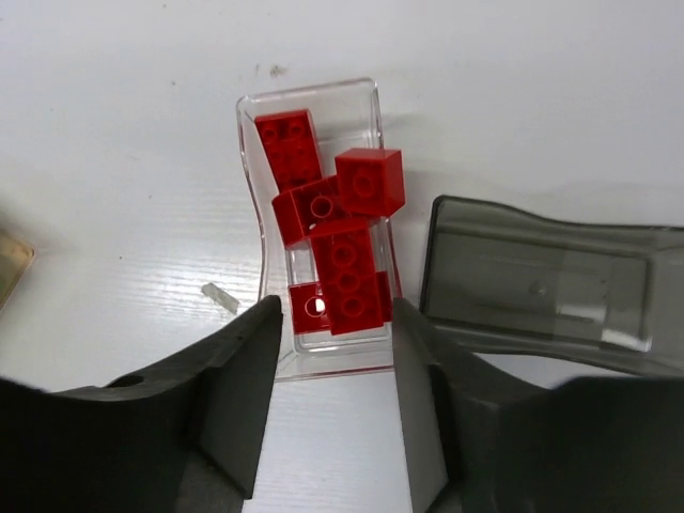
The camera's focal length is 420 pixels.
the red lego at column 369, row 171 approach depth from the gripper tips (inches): 3.6
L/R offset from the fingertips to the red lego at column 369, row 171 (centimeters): right by 1.4
